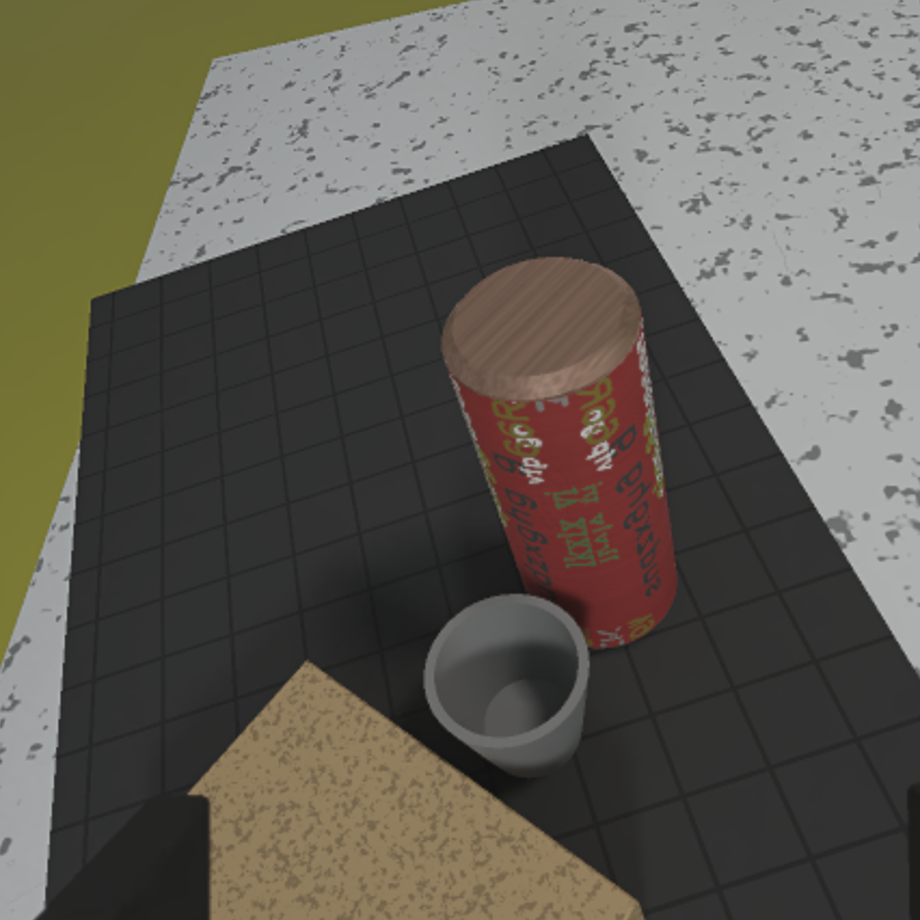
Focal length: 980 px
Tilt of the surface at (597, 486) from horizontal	90°
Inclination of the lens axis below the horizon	48°
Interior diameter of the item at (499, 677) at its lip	1.7 in
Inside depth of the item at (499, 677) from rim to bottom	1.5 in
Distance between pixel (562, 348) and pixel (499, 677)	5.2 in
